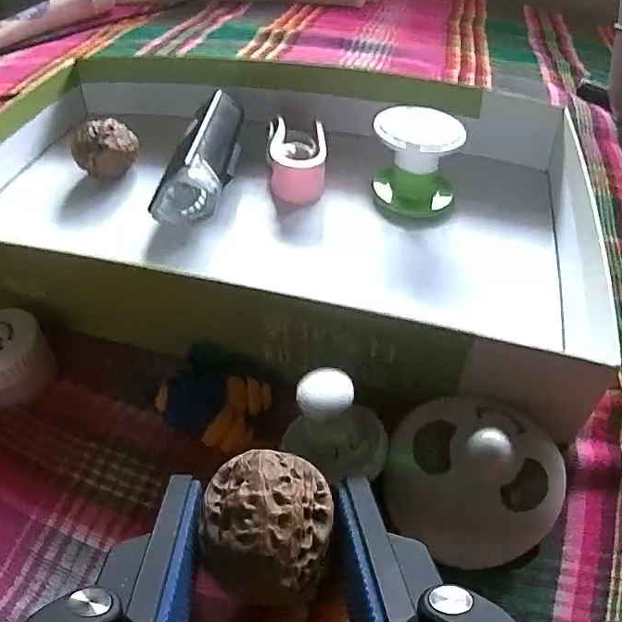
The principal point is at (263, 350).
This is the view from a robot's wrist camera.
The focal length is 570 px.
> camera frame is x right, y down, z forward. where is the pink clip, in centimetres?
(1.5, -7.4, 21.6)
> Please provide the camera-relative position of the green-and-white spool as an (x, y, z) triple in centimetres, using the convention x right, y down, z forward.
(5.7, -6.9, 19.4)
> With the camera at the origin and axes x right, y down, z forward, what are the coordinates of the black flashlight in centimetres?
(-1.9, -6.8, 19.6)
